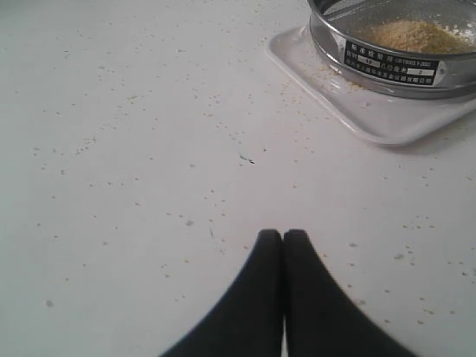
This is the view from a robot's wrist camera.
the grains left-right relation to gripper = right
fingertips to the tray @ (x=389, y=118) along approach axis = 23.0 cm
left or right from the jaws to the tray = right
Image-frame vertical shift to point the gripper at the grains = up
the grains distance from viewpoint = 37.6 cm
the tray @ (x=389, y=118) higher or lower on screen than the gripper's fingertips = higher
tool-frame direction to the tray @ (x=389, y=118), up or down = down
